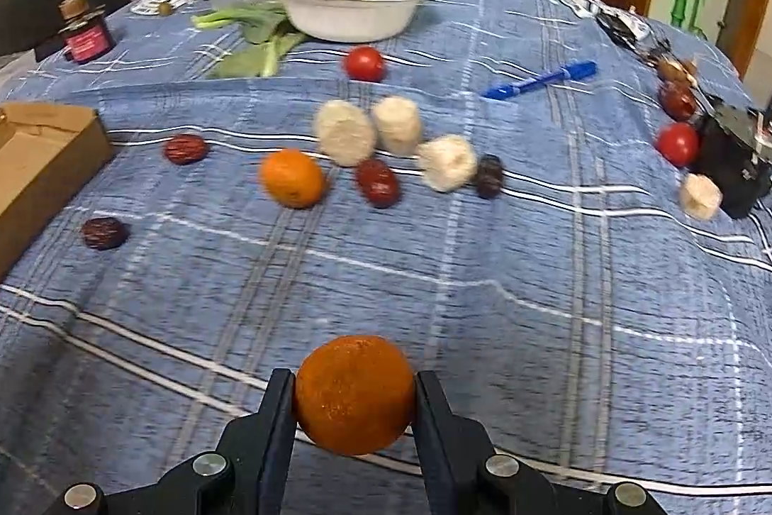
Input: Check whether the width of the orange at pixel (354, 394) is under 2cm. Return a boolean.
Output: false
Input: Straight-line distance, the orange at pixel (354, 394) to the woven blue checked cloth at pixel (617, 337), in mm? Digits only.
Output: 135
